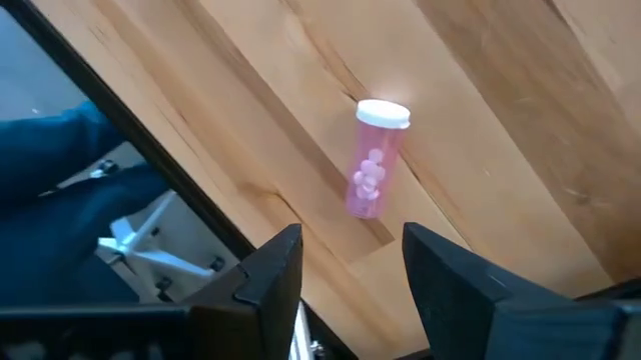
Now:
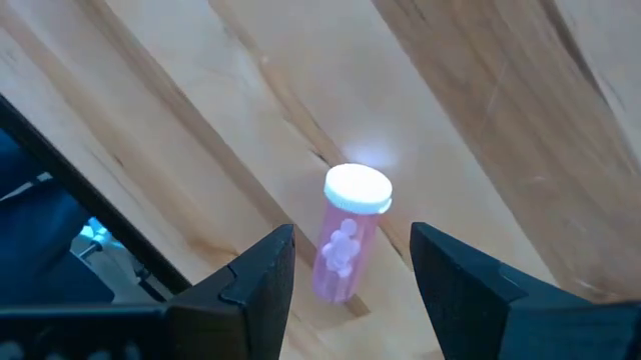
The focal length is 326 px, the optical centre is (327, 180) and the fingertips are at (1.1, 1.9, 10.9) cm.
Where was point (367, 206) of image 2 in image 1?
[391, 122]
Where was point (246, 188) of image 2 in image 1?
[290, 131]
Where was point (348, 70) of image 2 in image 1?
[372, 22]
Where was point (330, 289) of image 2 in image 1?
[362, 208]
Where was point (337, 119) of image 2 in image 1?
[364, 63]
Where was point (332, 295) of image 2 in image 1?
[363, 213]
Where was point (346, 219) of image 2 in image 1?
[372, 149]
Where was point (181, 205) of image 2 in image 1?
[235, 153]
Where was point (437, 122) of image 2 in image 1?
[443, 59]
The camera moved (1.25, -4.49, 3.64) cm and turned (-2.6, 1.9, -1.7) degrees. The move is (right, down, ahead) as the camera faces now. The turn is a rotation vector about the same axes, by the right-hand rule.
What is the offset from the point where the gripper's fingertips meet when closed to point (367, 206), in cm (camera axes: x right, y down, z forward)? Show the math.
Match in image 1: (391, 122)
Lens distortion: small
With the camera's turn undone = (391, 122) rotated by (2.6, -1.9, 1.7) degrees = (382, 109)
Shift in y = 109 − 206 = -97 px
Pixels from centre = 109 − 180 = -71 px
Depth = (focal length × move down − pixels from centre × move ahead) ÷ shift = (326 × (-4.49) − (-71) × 3.64) ÷ (-97) = (-1463.74 − (-258.44)) ÷ (-97) = -1205.3 ÷ (-97) = 12.4 cm
Right of the camera = (x − centre x) × depth ÷ focal length = (367 − 327) × 12.4 ÷ 326 = 1.5 cm
Down from the camera = (y − centre y) × depth ÷ focal length = (206 − 180) × 12.4 ÷ 326 = 1.0 cm
From the fingertips = (right, down, depth) − fingertips = (1.5, 1.0, 12.4) − (1.1, 1.9, 10.9) = (0.4, -0.9, 1.5) cm
Between the fingers? no
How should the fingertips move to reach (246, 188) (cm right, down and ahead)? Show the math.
Match in image 1: (290, 131)
Lens distortion: small
With the camera's turn undone = (290, 131) rotated by (2.6, -1.9, 1.7) degrees = (280, 114)
Shift in y = 114 − 188 = -74 px
Pixels from centre = 114 − 180 = -66 px
Depth = (focal length × move down − pixels from centre × move ahead) ÷ shift = (326 × (-4.49) − (-66) × 3.64) ÷ (-74) = (-1463.74 − (-240.24)) ÷ (-74) = -1223.5 ÷ (-74) = 16.5 cm
Right of the camera = (x − centre x) × depth ÷ focal length = (246 − 327) × 16.5 ÷ 326 = -4.1 cm
Down from the camera = (y − centre y) × depth ÷ focal length = (188 − 180) × 16.5 ÷ 326 = 0.4 cm
From the fingertips = (right, down, depth) − fingertips = (-4.1, 0.4, 16.5) − (1.1, 1.9, 10.9) = (-5.2, -1.5, 5.6) cm
Between the fingers? no
